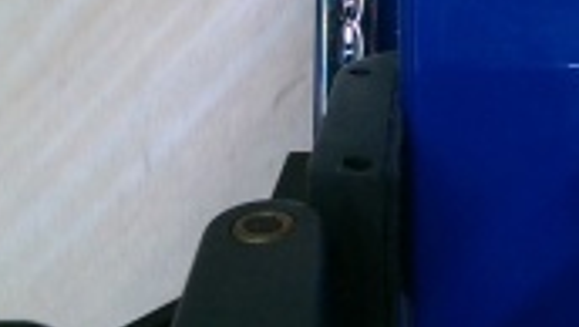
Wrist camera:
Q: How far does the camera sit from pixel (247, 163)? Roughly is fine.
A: About 15 cm from the camera.
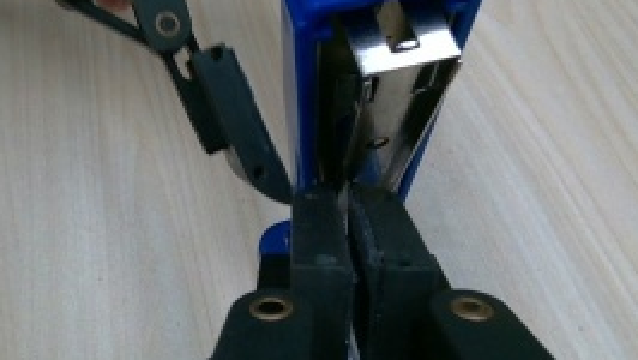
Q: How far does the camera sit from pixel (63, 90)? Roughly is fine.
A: About 22 cm from the camera.
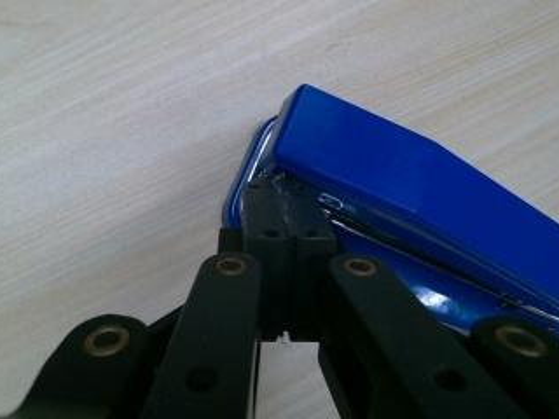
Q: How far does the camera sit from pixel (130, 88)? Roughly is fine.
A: About 15 cm from the camera.
